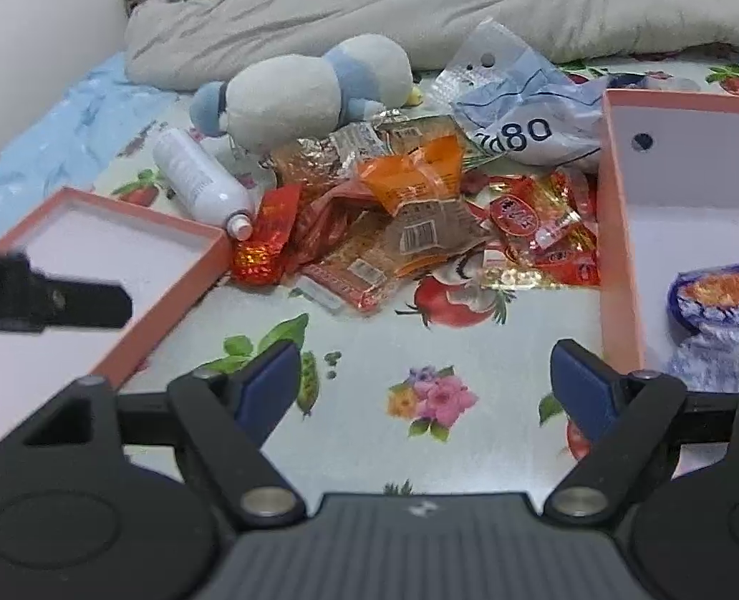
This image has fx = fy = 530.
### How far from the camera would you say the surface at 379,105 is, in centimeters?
approximately 58.3cm

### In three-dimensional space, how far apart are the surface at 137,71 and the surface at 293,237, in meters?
approximately 0.690m

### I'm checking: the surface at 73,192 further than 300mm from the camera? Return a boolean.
true

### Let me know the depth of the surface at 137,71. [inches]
approximately 35.7in

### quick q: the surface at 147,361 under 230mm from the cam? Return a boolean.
false

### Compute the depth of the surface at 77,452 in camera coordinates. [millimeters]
approximately 66mm

